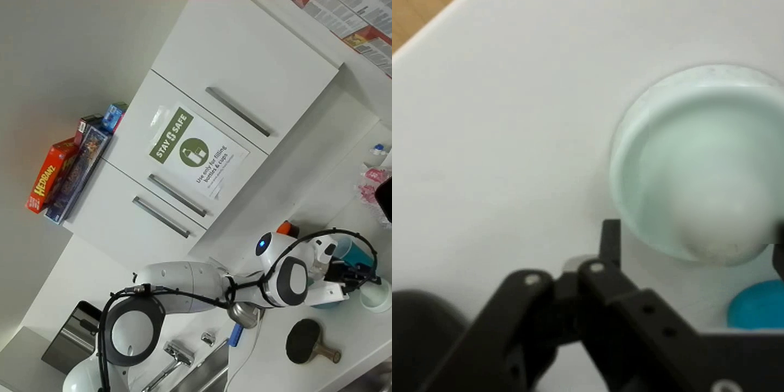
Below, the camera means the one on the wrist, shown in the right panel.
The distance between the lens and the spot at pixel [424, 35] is 18.8 centimeters.
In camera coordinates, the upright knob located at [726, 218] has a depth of 15.5 centimeters.
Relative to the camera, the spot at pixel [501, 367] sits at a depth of 8.4 centimeters.
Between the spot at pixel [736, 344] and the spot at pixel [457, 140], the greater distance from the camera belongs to the spot at pixel [457, 140].
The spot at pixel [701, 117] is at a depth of 18.7 centimeters.
